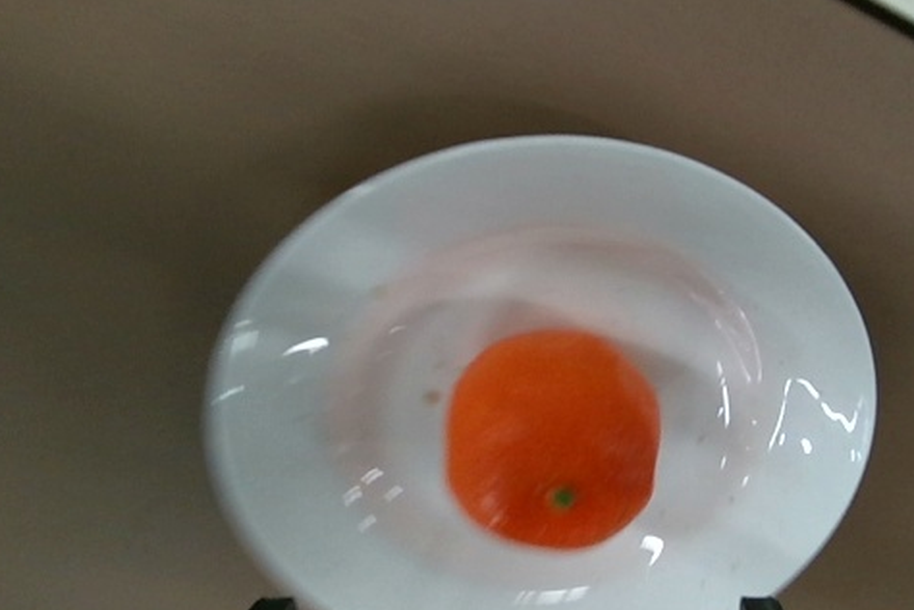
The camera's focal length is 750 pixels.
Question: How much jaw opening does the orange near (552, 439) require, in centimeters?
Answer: about 6.9 centimeters

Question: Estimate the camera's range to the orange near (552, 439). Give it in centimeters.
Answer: about 22.9 centimeters

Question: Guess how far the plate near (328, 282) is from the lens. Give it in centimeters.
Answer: about 23.5 centimeters

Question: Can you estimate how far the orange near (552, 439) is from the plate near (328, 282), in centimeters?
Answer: about 8.6 centimeters

